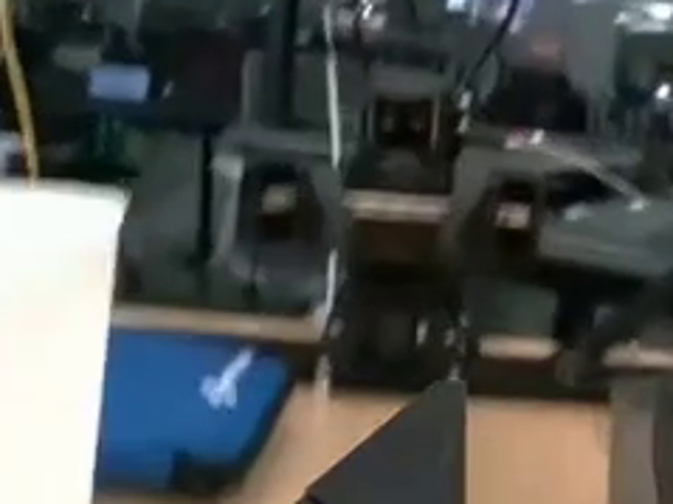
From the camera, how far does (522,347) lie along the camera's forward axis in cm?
74.8

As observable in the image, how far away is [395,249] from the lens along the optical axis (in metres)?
0.754

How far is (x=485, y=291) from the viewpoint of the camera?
0.761m

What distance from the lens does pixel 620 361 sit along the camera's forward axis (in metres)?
0.706

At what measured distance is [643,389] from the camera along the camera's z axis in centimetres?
53.7
